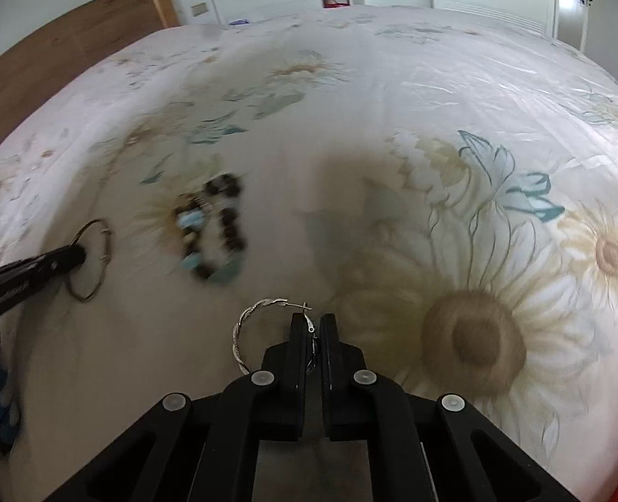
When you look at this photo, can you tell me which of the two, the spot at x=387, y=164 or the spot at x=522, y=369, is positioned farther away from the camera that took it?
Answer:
the spot at x=387, y=164
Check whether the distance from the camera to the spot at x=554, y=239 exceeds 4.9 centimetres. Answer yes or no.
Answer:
yes
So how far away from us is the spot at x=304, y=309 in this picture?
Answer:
12.8 centimetres
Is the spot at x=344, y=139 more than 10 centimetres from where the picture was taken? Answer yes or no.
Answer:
yes
